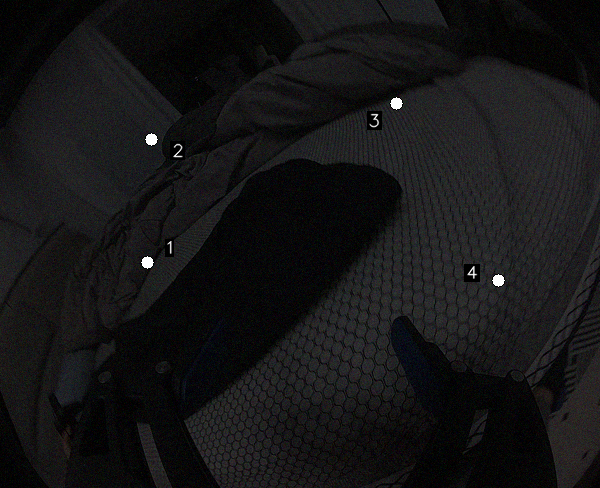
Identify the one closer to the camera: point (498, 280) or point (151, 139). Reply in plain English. Closer: point (498, 280)
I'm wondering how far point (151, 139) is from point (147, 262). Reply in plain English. About 1.320 meters.
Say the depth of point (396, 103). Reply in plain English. About 0.365 meters.
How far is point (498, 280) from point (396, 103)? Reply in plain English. Somewhere around 0.412 meters.
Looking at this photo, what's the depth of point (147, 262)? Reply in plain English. That's 0.685 meters.
